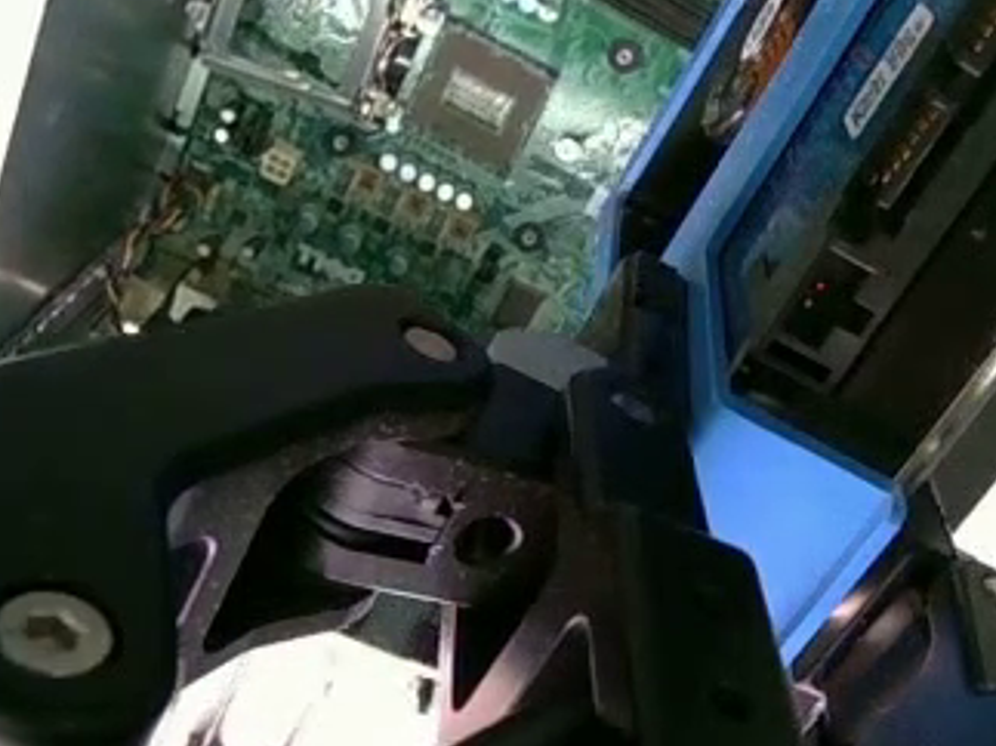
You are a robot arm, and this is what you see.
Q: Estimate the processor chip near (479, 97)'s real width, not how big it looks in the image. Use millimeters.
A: 42
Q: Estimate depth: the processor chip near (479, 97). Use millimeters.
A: 424
